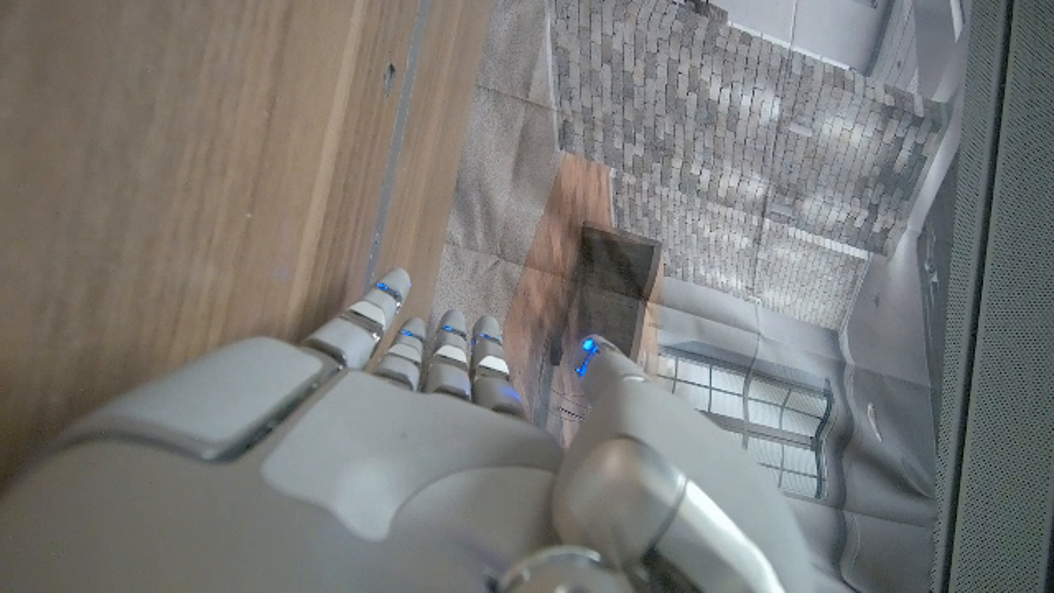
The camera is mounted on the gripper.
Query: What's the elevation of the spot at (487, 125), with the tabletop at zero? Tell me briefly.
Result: Its height is 2.4 centimeters.
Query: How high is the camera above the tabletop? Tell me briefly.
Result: It's 7.9 centimeters up.
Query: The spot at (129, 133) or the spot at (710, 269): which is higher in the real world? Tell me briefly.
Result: The spot at (710, 269) is higher.
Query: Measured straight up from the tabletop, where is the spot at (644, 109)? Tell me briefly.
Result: It's 25.5 centimeters up.
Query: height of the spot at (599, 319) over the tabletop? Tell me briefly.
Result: It's 23.7 centimeters up.
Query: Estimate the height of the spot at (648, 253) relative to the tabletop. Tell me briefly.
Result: It's 29.2 centimeters up.
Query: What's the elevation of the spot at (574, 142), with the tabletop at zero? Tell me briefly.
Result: It's 15.5 centimeters up.
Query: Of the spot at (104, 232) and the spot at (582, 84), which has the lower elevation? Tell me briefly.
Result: The spot at (104, 232) is lower.
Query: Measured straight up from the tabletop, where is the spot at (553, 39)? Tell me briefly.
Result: It's 9.6 centimeters up.
